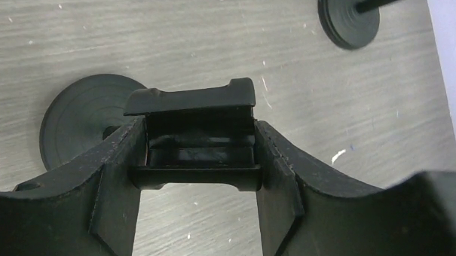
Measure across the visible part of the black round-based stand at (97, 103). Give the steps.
Actual size ~ 9.9 cm
Edges: (40, 148), (130, 78)
Apparent size = sqrt((130 - 40)**2 + (148 - 78)**2) = 114 px
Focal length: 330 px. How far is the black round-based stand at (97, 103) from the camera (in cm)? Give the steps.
Distance from the camera = focal length * actual size / apparent size = 330 * 9.9 / 114 = 28.7 cm
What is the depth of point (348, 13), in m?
0.44
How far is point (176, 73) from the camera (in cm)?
34.2
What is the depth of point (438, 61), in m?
0.55
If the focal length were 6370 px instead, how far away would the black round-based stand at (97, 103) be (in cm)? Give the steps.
Distance from the camera = focal length * actual size / apparent size = 6370 * 9.9 / 114 = 553.2 cm
